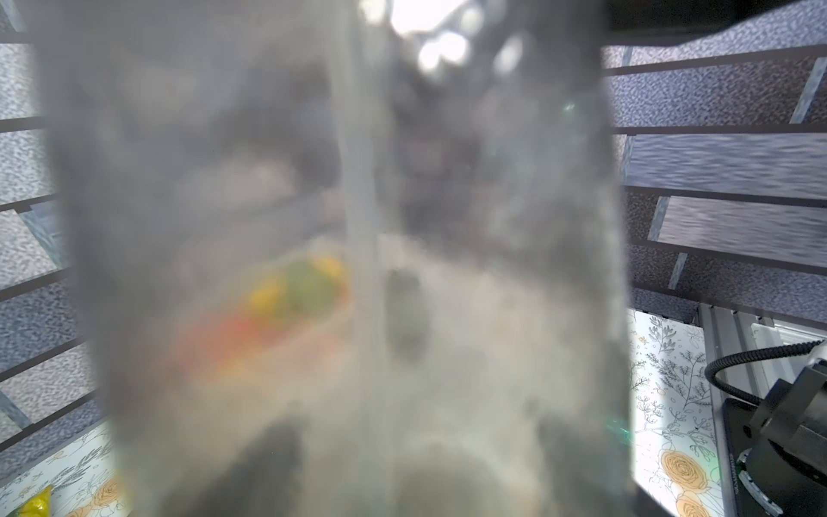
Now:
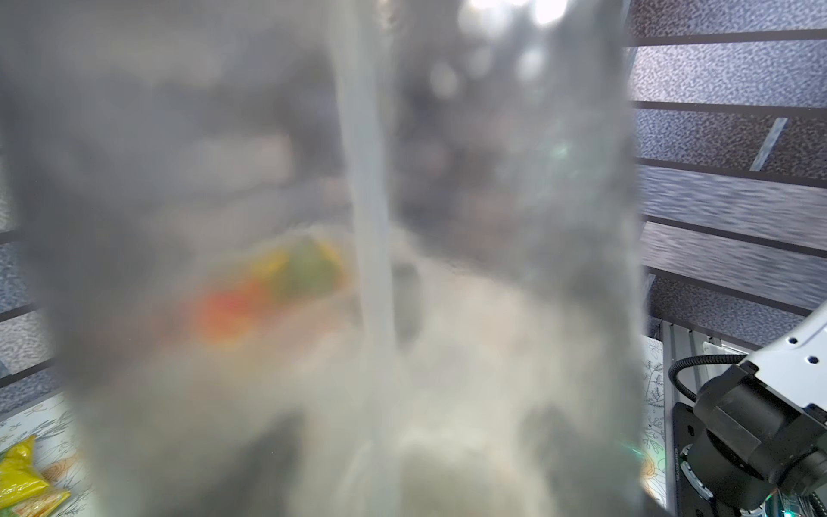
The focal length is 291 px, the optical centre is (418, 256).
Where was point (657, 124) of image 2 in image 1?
[671, 86]
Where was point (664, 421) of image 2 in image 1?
[714, 421]
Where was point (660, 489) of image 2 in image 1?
[716, 506]
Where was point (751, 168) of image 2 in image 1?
[791, 121]
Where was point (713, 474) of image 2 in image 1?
[782, 489]
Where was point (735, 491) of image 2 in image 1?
[809, 508]
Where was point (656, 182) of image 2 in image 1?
[678, 151]
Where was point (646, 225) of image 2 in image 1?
[671, 200]
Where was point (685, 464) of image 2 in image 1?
[744, 474]
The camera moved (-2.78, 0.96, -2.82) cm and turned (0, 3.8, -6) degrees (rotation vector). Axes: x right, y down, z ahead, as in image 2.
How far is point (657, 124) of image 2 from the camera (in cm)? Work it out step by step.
In image 1: (671, 86)
Lens distortion: small, but non-square pixels can throw off triangulation
Depth ≈ 49.3 cm
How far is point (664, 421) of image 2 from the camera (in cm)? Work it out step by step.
In image 1: (714, 421)
Lens distortion: small, but non-square pixels can throw off triangulation
Depth ≈ 40.1 cm
